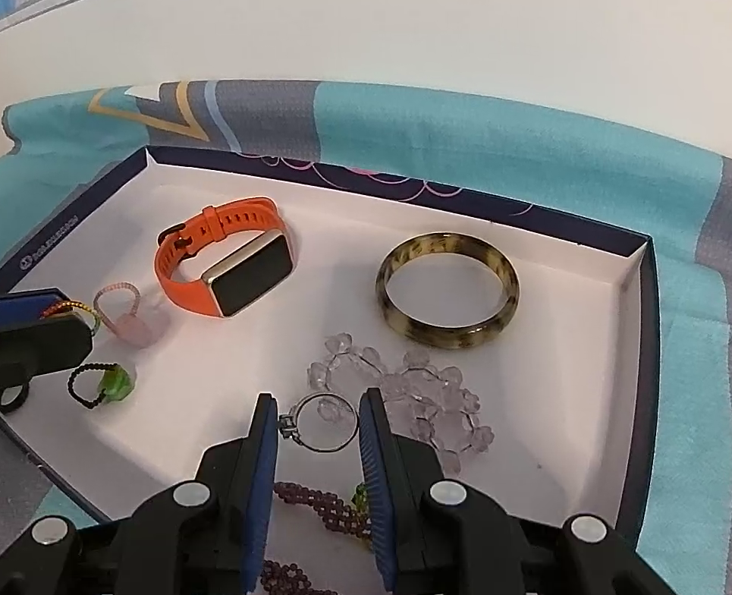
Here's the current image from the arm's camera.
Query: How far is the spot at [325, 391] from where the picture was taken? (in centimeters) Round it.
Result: I'd say 17 centimeters.
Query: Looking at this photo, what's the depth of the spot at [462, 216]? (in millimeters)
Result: It's roughly 211 millimeters from the lens.
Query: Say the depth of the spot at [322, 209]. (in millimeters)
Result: Approximately 238 millimeters.
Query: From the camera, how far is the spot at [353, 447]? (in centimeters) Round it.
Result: Roughly 16 centimeters from the viewpoint.
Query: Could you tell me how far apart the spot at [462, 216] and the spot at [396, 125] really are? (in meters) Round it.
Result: Roughly 0.09 meters in a straight line.
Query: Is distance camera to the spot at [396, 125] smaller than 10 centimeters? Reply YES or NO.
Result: NO.
